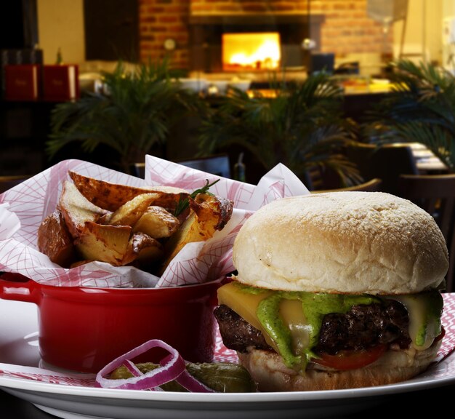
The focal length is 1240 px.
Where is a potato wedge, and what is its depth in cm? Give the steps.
Location: (123, 193)
Opposite edges: (76, 187), (187, 196)
Size in pixels = √((187 - 76)² + (196 - 187)²) = 111 px
Actual size ≈ 5.9 cm
Depth = focal length × actual size / size in pixels = 1240 × 5.9 / 111 = 65.9 cm
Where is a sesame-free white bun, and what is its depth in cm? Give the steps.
Location: (341, 245)
Opposite edges: (234, 244), (446, 246)
Size in pixels = √((446 - 234)² + (246 - 244)²) = 212 px
Actual size ≈ 10.7 cm
Depth = focal length × actual size / size in pixels = 1240 × 10.7 / 212 = 62.6 cm
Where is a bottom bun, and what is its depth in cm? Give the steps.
Location: (332, 377)
Opposite edges: (251, 374), (434, 358)
Size in pixels = √((434 - 251)² + (374 - 358)²) = 184 px
Actual size ≈ 9.5 cm
Depth = focal length × actual size / size in pixels = 1240 × 9.5 / 184 = 64.0 cm
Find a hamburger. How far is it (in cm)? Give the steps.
Location: (334, 292)
Opposite edges: (219, 324), (448, 261)
Size in pixels = √((448 - 219)² + (324 - 261)²) = 238 px
Actual size ≈ 12.1 cm
Depth = focal length × actual size / size in pixels = 1240 × 12.1 / 238 = 63.0 cm
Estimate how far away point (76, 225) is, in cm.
62.3
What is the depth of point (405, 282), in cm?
62.6
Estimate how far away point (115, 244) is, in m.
0.62
